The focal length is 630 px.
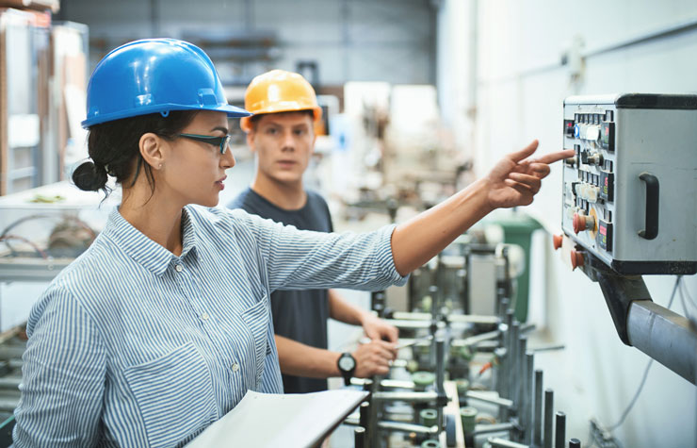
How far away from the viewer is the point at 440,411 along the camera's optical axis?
1900 millimetres

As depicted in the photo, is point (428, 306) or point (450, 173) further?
point (450, 173)

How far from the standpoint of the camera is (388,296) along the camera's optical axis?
3.33 metres

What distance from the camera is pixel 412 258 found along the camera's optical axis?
4.64ft

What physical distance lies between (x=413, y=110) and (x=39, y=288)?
8.23 m

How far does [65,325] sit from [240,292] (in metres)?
0.40

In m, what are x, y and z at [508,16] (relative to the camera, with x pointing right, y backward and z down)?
(1.43, -5.59, -1.85)

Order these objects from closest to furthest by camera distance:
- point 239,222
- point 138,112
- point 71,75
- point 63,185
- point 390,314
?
point 138,112 < point 239,222 < point 390,314 < point 63,185 < point 71,75

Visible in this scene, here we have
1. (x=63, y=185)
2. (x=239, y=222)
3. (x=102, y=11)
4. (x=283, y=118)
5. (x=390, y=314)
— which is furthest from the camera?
(x=102, y=11)

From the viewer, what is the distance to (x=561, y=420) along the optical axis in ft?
4.64

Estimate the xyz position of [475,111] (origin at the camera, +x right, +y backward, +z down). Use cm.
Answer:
(167, -824, -148)

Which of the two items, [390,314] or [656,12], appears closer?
[656,12]

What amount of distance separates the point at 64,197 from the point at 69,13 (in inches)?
561

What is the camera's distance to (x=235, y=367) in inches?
49.8

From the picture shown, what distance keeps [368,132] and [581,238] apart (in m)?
6.35

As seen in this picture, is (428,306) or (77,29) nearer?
(428,306)

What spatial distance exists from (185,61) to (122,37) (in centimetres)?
1570

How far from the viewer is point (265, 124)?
214cm

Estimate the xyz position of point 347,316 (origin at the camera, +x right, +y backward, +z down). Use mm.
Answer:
(-5, -2141, 316)

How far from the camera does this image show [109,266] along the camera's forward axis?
115cm

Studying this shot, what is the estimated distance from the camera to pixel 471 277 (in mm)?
3346

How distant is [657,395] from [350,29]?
47.2 ft

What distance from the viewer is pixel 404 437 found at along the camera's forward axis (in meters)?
2.45
